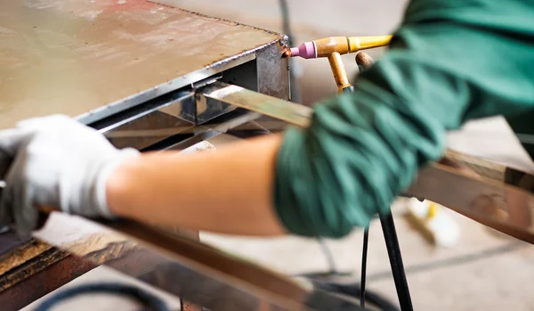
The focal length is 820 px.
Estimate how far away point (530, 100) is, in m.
0.845
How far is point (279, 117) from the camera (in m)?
1.154
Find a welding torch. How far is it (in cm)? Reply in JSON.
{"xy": [336, 52], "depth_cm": 134.6}
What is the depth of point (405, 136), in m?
0.827
